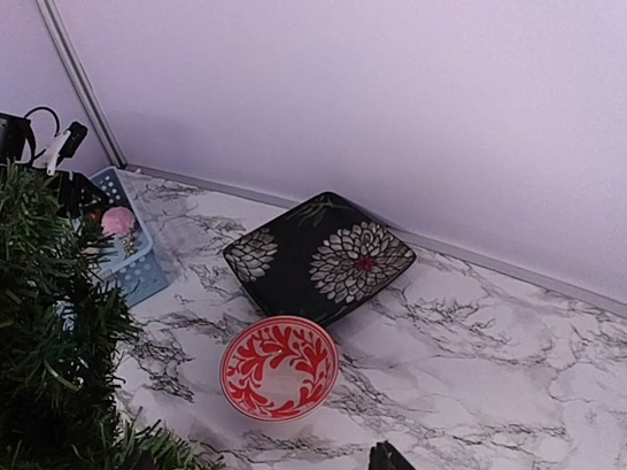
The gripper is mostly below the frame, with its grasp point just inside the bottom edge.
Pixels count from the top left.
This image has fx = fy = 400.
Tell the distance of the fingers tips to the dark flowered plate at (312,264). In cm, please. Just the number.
42.6
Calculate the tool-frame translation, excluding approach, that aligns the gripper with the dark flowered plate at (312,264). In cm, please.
right 7.1; down 13.2
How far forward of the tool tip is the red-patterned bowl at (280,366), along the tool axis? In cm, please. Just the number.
26.4
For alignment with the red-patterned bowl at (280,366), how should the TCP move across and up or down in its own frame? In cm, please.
right 2.3; down 18.7
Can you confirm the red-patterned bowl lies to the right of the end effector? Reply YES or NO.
YES
